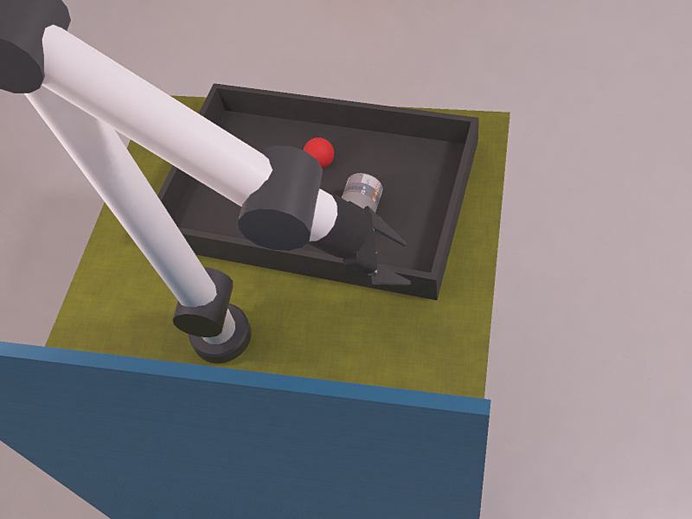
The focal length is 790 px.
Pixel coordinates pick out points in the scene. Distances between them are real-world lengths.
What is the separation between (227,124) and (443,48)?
4.037ft

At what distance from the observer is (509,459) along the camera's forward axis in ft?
6.441

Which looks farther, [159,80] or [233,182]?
[159,80]

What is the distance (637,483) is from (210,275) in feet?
3.903

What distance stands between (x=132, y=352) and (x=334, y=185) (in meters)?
0.533

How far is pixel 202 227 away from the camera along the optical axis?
164.6cm

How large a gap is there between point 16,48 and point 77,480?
3.427ft

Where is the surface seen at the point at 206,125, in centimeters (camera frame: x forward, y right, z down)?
(91.2, -16.2, -15.5)

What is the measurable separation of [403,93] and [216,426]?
1769 millimetres

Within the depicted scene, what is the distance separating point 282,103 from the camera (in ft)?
5.717

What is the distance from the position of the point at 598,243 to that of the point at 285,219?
62.15 inches

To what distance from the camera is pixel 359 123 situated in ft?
5.662

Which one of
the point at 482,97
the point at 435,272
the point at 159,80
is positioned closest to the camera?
the point at 435,272

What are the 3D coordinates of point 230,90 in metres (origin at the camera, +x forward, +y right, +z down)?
(1.755, -0.258, -0.377)

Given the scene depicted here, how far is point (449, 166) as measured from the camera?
1.657m

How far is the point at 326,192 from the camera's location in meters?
1.009

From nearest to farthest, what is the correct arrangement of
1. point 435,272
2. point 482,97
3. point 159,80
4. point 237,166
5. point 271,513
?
point 237,166 < point 435,272 < point 271,513 < point 482,97 < point 159,80

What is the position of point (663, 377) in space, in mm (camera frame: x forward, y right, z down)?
(2031, 820, 305)

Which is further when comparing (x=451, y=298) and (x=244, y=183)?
(x=451, y=298)

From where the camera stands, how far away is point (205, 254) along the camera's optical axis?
5.256 ft

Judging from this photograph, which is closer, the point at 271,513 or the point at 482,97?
the point at 271,513

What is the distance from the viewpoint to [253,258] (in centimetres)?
155.6

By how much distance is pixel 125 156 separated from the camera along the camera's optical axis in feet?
3.473
